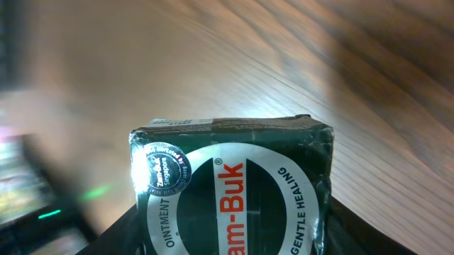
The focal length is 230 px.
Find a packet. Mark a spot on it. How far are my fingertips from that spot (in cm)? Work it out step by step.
Where the fingertips would meet: at (224, 210), depth ≈ 9.5 cm
Packet: at (230, 173), depth ≈ 6.8 cm
Forward = object depth − fingertip depth = 6.8 − 9.5 = -2.7 cm
Right of the fingertips ≈ 0.2 cm
Down from the fingertips ≈ -2.1 cm
Straight-line distance = √(forward² + right² + down²) = √((-2.7)² + 0.2² + (-2.1)²) = 3.4 cm
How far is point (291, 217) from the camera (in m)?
0.071
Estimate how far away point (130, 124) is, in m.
0.264
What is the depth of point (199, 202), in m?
0.070
